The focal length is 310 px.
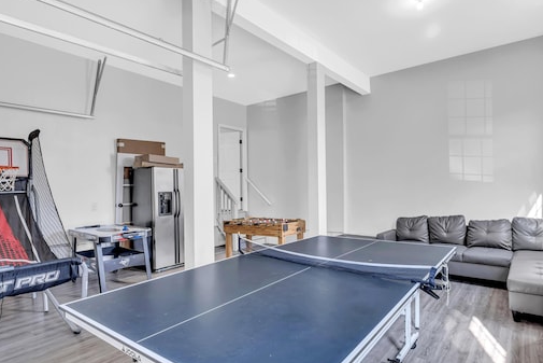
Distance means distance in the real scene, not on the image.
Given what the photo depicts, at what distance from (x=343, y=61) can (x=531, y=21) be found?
2370 mm

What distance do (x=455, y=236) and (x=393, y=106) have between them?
7.95 feet

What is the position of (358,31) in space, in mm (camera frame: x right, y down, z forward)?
(1130, -1918, 4041)

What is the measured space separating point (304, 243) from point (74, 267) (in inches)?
82.7

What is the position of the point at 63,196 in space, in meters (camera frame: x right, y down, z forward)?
(-2.86, 0.21, 4.48)

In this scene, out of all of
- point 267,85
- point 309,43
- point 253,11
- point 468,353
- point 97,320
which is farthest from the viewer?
point 267,85

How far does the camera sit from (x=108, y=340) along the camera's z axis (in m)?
1.24

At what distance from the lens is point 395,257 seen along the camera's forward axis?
2.33 meters

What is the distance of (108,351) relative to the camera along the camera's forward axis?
2501 mm

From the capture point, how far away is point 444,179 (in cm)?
487

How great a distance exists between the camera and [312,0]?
3.41 m

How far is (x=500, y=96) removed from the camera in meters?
4.40

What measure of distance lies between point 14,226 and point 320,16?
4.03 meters

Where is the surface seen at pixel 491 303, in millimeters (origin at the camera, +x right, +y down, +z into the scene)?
(2347, 1292, 3188)

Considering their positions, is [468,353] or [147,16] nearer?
[468,353]

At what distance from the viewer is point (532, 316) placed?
2770 mm

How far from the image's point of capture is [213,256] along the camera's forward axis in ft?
9.96

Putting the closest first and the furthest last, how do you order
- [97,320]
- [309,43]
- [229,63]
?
[97,320] → [309,43] → [229,63]

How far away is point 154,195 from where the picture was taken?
4849 mm

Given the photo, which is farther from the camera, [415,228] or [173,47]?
[415,228]

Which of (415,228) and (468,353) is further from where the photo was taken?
(415,228)

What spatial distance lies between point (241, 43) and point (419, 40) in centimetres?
242

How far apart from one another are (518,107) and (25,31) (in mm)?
6539
